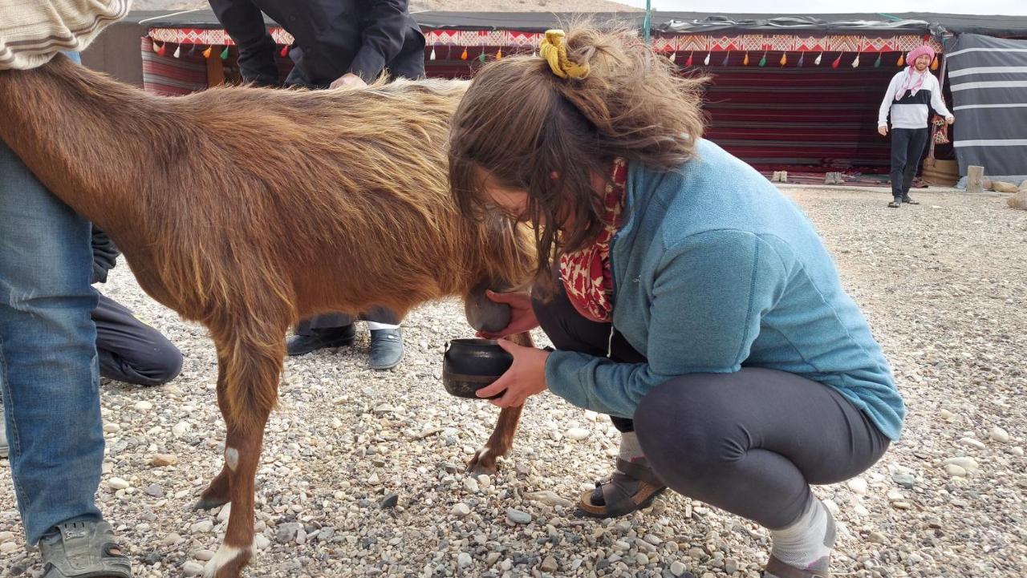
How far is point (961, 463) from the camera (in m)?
2.754
